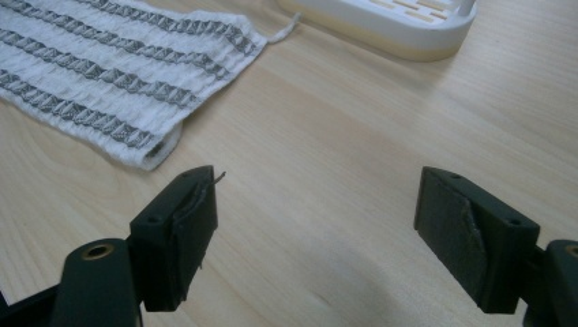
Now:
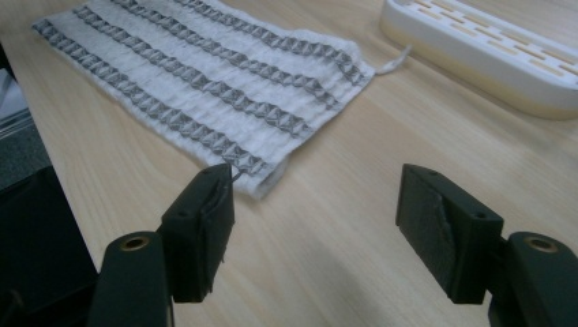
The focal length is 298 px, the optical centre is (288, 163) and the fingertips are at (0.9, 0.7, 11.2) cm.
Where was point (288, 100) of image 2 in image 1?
[177, 75]
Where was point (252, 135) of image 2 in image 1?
[142, 112]
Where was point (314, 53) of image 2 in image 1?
[206, 31]
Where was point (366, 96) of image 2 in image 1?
[259, 64]
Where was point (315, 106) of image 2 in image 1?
[205, 79]
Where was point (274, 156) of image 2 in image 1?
[162, 127]
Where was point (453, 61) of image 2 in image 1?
[338, 21]
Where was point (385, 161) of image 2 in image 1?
[275, 119]
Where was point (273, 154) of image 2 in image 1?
[161, 126]
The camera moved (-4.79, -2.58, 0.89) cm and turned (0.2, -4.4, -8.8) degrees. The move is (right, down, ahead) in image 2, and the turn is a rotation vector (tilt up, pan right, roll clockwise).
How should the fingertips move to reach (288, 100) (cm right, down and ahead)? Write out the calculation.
Same point in image 1: (177, 75)
Lens distortion: small
With the camera's turn undone = (177, 75) rotated by (-0.2, 4.4, 8.8) degrees = (217, 64)
Disparity in x = 217 − 288 = -71 px
Pixels from centre = 217 − 288 = -71 px
Depth = (focal length × move right − pixels from centre × move ahead) / disparity = (298 × (-4.79) − (-71) × 0.89) / (-71) = (-1427.42 − (-63.19)) / (-71) = -1364.23 / (-71) = 19.2 cm
Right of the camera = (x − centre x) × depth / focal length = (288 − 288) × 19.2 / 298 = 0.0 cm
Down from the camera = (y − centre y) × depth / focal length = (100 − 163) × 19.2 / 298 = -4.1 cm
From the fingertips = (right, down, depth) − fingertips = (0.0, -4.1, 19.2) − (0.9, 0.7, 11.2) = (-0.9, -4.8, 8.0) cm
If I closed now, would that point be between the fingertips? no
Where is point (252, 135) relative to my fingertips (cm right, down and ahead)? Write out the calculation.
Same point in image 1: (142, 112)
Lens distortion: small
With the camera's turn undone = (142, 112) rotated by (-0.2, 4.4, 8.8) degrees = (178, 95)
Disparity in x = 178 − 252 = -74 px
Pixels from centre = 178 − 288 = -110 px
Depth = (focal length × move right − pixels from centre × move ahead) / disparity = (298 × (-4.79) − (-110) × 0.89) / (-74) = (-1427.42 − (-97.9)) / (-74) = -1329.52 / (-74) = 18.0 cm
Right of the camera = (x − centre x) × depth / focal length = (252 − 288) × 18.0 / 298 = -2.2 cm
Down from the camera = (y − centre y) × depth / focal length = (135 − 163) × 18.0 / 298 = -1.7 cm
From the fingertips = (right, down, depth) − fingertips = (-2.2, -1.7, 18.0) − (0.9, 0.7, 11.2) = (-3.1, -2.4, 6.8) cm
If I closed now, would that point be between the fingertips? no
